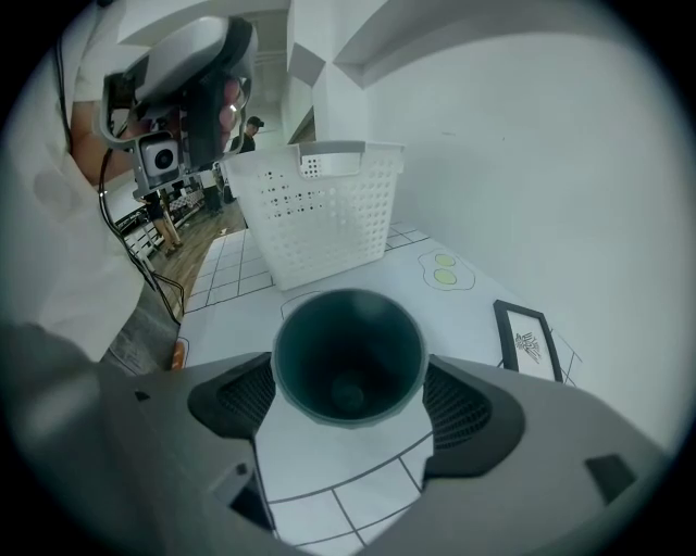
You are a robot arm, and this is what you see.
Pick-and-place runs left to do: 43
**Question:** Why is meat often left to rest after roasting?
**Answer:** So it keeps more of its juices

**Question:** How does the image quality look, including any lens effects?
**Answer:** It is a fisheye view with dark corners, fairly even lighting and slightly soft detail.

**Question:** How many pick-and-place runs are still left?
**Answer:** 43 runs

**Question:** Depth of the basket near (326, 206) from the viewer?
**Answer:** It's roughly 22.2cm from the lens.

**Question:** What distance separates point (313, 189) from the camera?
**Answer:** Around 19.6cm.

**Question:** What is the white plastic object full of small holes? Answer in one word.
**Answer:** Basket

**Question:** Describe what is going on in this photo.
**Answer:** A gripper holds a dark teal cup above a table covered with a white cloth that has a black grid and food drawings. A white plastic basket and a small black-framed picture are on the table next to a white wall. On the left, someone in white holds another device with a camera on it, and other people are visible in the background.

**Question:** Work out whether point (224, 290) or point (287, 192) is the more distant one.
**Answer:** Probably point (224, 290).

